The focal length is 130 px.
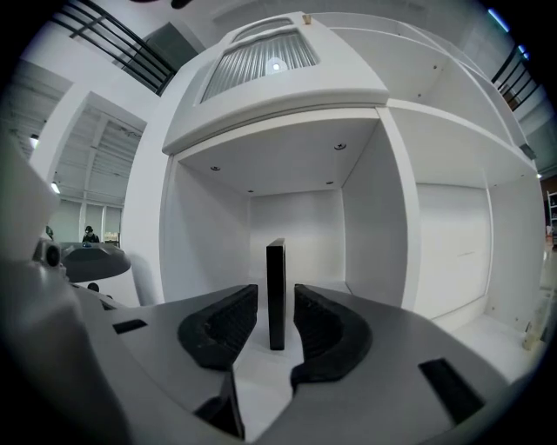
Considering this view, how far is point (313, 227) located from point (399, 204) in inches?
9.34

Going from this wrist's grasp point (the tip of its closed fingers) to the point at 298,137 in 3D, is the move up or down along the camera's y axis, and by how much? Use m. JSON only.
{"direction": "up", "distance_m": 0.146}

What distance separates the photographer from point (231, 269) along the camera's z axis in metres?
0.274

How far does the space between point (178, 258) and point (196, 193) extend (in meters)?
0.105

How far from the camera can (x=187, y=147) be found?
151 millimetres

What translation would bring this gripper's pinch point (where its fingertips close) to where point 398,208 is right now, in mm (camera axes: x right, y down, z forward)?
(111, -64, -16)

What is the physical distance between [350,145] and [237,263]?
1.038ft

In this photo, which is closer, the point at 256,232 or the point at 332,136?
the point at 332,136

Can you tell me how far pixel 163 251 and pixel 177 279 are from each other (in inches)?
1.72

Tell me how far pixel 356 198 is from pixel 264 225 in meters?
0.237

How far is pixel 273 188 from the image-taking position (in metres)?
0.302

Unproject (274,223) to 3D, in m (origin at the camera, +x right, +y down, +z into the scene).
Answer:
(-0.011, 0.008, 0.352)

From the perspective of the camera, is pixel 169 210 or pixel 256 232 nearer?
pixel 169 210

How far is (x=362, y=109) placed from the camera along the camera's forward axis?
3.65 inches

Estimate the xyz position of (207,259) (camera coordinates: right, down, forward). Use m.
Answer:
(-0.125, 0.068, 0.211)

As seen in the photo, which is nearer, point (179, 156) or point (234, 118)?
point (234, 118)

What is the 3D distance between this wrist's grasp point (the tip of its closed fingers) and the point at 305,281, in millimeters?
245

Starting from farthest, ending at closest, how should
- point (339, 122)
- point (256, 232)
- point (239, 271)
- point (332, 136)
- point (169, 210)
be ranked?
point (256, 232) → point (239, 271) → point (169, 210) → point (332, 136) → point (339, 122)

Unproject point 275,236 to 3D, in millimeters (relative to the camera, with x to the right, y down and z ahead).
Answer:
(-8, 42, 348)

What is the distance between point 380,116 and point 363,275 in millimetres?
208

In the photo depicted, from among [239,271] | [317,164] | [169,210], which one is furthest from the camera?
[239,271]

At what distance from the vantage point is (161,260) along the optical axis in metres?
0.145

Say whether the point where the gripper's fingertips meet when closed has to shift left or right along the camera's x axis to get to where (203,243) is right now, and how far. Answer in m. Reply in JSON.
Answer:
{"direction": "left", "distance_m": 0.121}

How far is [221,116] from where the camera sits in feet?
0.384

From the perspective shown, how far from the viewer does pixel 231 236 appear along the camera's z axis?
28.7 centimetres

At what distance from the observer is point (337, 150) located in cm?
15.3

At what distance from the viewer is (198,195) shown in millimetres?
198
